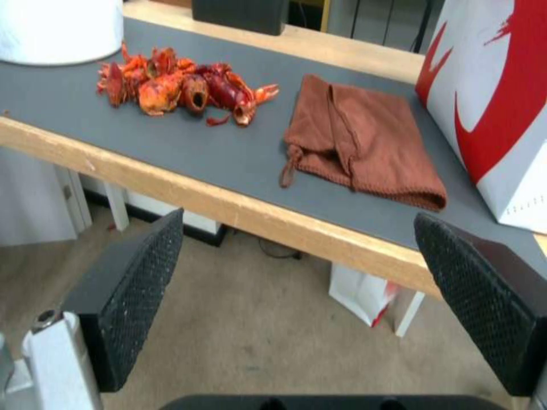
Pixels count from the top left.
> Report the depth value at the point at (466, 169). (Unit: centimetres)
32.0 centimetres
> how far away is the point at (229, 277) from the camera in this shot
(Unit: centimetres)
115.6 centimetres
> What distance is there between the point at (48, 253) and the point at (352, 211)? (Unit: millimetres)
1349 millimetres
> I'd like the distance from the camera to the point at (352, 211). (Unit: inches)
9.9 inches
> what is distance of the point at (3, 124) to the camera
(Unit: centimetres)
28.7 centimetres
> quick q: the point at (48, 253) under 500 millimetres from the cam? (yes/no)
No
